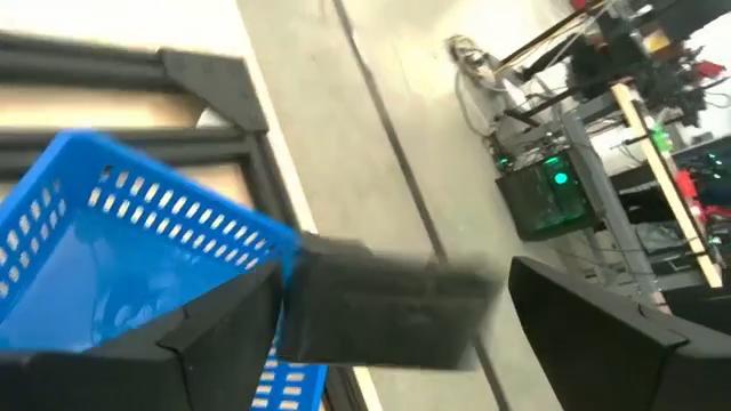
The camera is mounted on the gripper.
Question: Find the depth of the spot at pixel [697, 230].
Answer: 212.5 centimeters

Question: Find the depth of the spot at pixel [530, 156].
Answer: 269.5 centimeters

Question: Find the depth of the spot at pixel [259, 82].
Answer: 27.6 centimeters

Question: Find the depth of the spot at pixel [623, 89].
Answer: 225.5 centimeters

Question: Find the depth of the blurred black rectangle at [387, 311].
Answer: 9.3 centimeters

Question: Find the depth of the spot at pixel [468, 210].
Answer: 220.0 centimeters

